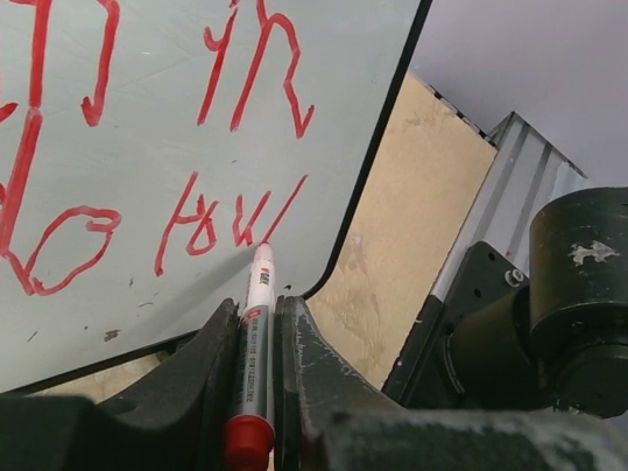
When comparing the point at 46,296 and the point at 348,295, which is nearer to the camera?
the point at 46,296

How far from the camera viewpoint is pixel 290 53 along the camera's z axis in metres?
0.164

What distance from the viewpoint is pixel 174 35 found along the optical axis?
0.450 feet

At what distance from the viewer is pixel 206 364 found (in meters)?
0.091

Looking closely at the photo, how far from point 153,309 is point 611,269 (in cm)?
18.5

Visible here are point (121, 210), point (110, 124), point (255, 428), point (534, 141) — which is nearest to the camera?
point (255, 428)

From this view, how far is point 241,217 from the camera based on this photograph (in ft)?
0.653

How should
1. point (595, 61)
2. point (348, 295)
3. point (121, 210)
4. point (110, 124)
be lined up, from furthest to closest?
point (595, 61) > point (348, 295) > point (121, 210) > point (110, 124)

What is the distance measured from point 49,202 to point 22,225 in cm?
1.1

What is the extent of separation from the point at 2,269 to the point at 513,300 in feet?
0.775

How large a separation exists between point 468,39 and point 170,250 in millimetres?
409

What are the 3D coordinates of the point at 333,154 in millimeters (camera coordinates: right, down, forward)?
(8, -34, 208)

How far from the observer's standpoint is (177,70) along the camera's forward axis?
144 millimetres

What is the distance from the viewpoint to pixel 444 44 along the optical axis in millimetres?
498

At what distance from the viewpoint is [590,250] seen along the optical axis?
21.5 centimetres

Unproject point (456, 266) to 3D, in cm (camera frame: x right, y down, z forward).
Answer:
(10.3, 2.2, 36.8)

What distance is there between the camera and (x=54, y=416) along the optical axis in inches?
1.33

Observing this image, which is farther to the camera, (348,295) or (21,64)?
(348,295)

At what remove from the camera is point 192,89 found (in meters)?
0.151

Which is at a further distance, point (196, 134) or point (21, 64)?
point (196, 134)

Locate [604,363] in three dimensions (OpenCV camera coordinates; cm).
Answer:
(11.5, 5.1, 20.4)

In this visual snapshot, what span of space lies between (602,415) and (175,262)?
0.654 feet

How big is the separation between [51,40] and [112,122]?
0.093 feet
